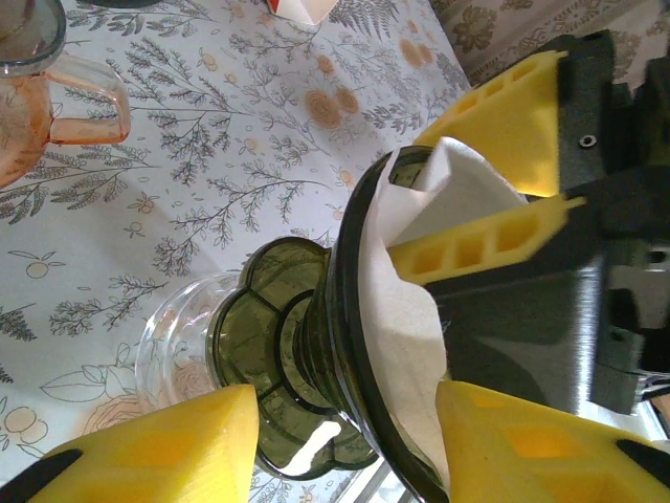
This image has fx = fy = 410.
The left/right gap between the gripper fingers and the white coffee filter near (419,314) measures 0.6 in right.
